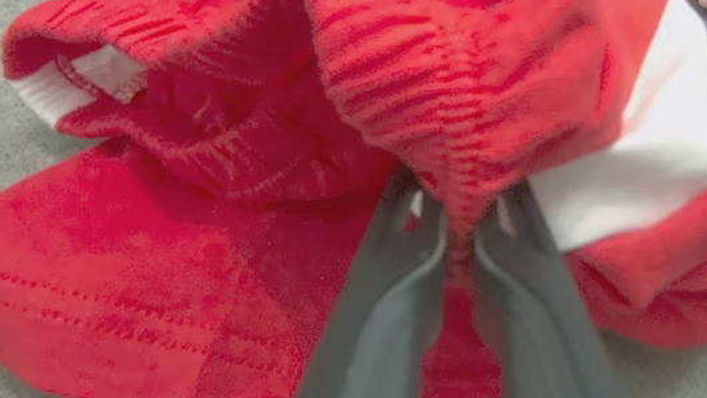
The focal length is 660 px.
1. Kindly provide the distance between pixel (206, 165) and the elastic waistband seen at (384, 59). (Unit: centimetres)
About 7.6 cm.
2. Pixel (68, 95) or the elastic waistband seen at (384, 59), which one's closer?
The elastic waistband seen at (384, 59) is the nearer one.
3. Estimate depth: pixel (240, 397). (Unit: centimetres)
About 14.0 cm.
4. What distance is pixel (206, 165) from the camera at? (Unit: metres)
The camera is 0.153 m from pixel (206, 165).
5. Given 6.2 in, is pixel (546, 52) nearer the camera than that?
yes
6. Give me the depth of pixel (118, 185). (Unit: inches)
Around 6.5 in.
